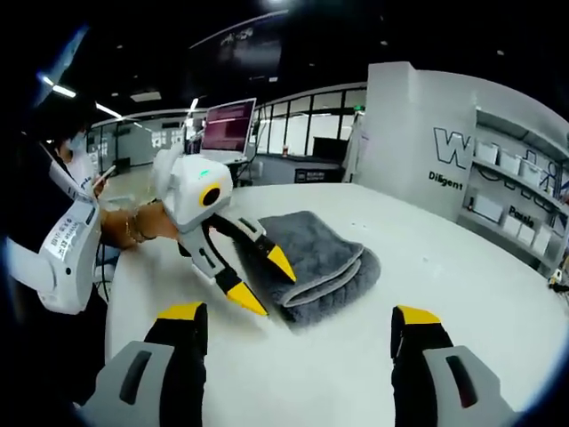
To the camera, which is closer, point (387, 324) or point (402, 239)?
point (387, 324)

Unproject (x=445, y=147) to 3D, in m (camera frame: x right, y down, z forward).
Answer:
(2.007, -0.974, 1.722)

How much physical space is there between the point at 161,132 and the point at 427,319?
21.758 feet

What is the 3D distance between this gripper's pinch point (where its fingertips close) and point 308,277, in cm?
11.5

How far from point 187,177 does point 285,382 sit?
0.217 meters

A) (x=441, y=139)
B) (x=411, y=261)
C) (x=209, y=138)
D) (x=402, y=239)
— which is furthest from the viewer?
(x=441, y=139)

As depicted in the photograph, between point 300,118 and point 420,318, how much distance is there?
527.2 cm

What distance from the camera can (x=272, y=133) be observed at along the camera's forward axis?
18.463 feet

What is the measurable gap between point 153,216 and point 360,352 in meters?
0.317

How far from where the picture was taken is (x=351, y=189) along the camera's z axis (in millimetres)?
1016

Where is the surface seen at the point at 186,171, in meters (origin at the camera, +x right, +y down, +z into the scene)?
(-0.104, -0.049, 0.157)

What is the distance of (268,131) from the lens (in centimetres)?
576.3

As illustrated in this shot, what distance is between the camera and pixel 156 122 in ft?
13.517

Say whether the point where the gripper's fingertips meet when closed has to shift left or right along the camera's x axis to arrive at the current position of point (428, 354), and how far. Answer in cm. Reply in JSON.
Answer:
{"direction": "right", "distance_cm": 4.4}

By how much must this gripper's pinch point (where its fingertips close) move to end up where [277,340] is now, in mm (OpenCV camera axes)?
(-28, 76, 50)

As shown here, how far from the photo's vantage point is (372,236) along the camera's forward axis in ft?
1.536

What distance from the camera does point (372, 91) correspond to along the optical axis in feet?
7.291

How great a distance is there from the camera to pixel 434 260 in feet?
1.207

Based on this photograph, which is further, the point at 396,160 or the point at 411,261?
the point at 396,160

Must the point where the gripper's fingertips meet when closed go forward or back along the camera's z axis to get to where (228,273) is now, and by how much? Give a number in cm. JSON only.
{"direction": "forward", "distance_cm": 6.1}

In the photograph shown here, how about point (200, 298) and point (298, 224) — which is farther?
point (298, 224)

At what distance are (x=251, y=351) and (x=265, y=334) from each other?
29mm

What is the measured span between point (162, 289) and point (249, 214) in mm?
333

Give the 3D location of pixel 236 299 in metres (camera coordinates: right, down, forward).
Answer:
(-0.059, 0.082, 0.180)

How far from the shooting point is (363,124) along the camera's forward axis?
8.131 feet

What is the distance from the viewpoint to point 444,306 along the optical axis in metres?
0.223

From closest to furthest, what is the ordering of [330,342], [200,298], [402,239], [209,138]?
[330,342]
[200,298]
[402,239]
[209,138]
